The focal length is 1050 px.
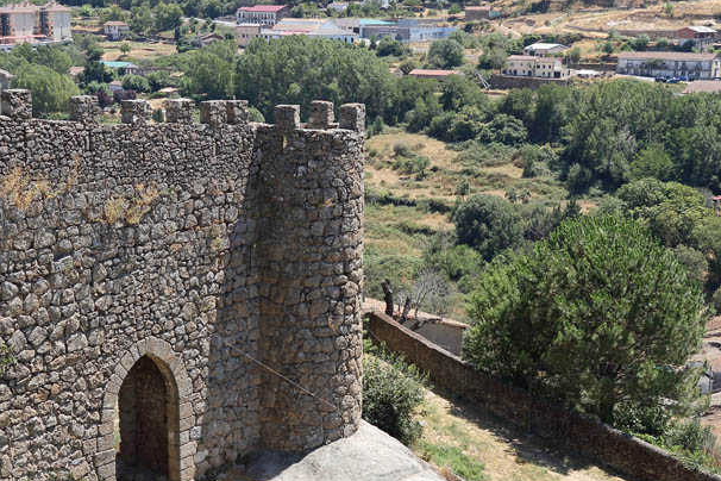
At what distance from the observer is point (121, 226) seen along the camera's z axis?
1392 centimetres

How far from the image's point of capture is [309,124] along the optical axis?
16.5m

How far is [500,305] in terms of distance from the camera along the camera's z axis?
27.0 m

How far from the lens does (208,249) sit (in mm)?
15518

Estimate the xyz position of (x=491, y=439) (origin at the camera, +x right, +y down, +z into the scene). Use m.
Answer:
(3.02, 4.58, 23.98)

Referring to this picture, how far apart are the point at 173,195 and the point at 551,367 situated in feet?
44.1

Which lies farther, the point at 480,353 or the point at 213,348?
the point at 480,353

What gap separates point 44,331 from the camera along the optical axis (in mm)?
12899

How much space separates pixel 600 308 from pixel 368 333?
6.48 metres

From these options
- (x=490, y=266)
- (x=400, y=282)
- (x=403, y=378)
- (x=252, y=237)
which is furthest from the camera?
(x=400, y=282)

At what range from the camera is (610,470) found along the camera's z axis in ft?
77.2

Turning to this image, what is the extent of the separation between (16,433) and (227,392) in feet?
13.4

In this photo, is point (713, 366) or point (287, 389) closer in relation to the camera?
point (287, 389)

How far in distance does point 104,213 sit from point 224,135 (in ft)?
8.77

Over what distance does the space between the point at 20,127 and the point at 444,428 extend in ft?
47.6

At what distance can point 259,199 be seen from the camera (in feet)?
53.1

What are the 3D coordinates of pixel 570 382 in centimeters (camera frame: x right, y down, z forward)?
(500, 340, 2508)

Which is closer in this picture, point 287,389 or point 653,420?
point 287,389

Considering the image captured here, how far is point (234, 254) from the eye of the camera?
52.4ft

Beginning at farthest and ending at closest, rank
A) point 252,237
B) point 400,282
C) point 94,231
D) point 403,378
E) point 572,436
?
point 400,282, point 572,436, point 403,378, point 252,237, point 94,231

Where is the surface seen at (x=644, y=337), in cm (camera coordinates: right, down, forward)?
(687, 236, 2567)

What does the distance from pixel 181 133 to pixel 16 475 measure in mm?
5183

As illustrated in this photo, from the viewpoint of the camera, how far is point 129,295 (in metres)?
14.2
